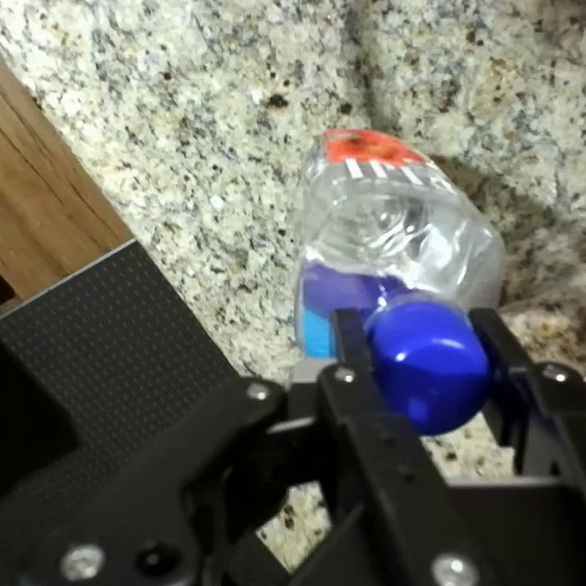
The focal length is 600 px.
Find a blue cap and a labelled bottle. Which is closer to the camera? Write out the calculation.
Blue cap: pixel (432, 373), depth ≈ 13.6 cm
Labelled bottle: pixel (403, 253), depth ≈ 17.3 cm
Compare the depths: 13.6 < 17.3
Closer: blue cap
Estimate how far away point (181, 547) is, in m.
0.083
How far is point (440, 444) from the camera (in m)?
0.334
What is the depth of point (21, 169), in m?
1.257
